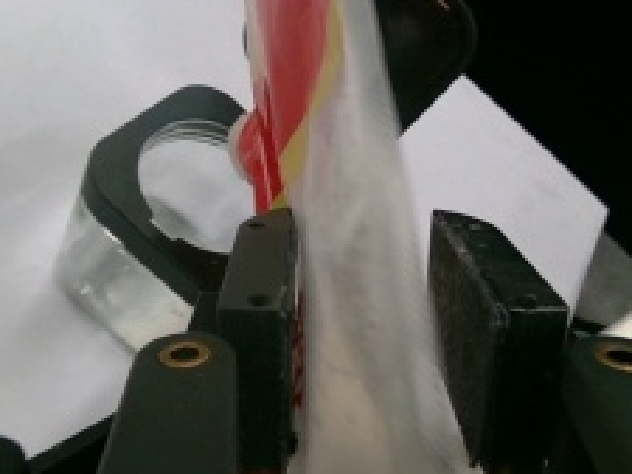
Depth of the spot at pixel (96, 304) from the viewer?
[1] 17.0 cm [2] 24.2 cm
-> 2
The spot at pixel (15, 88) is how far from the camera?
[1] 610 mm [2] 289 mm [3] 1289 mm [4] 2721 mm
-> 2
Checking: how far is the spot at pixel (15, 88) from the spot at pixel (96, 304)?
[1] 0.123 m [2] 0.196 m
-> 1
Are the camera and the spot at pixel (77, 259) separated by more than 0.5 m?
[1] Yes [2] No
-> 2
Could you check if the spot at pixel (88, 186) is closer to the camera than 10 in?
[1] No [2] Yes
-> 2
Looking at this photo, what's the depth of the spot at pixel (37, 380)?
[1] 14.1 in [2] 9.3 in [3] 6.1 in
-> 2
